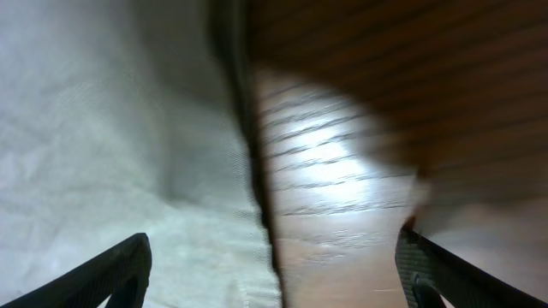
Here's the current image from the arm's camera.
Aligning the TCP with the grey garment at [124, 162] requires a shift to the left.
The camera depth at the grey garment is 4.5 in.
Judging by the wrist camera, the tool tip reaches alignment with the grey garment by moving up.
